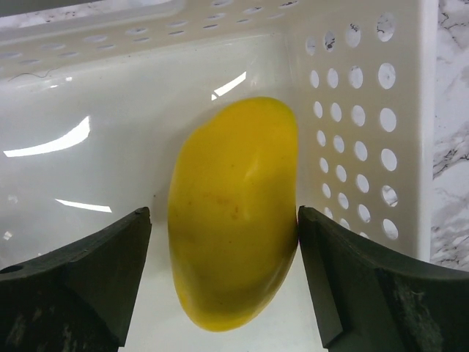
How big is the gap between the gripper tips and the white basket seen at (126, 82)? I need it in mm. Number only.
83

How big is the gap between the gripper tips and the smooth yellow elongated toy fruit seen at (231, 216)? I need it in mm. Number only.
32

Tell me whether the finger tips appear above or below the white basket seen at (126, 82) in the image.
below

